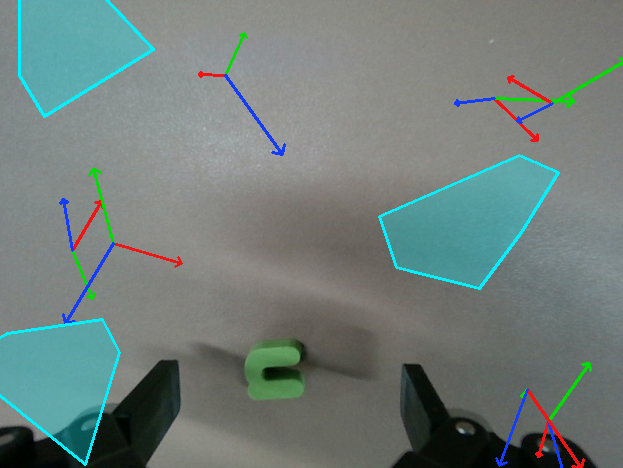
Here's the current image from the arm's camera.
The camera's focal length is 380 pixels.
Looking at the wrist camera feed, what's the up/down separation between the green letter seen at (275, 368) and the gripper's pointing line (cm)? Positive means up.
0.5

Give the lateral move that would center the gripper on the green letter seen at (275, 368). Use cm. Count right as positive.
-0.7

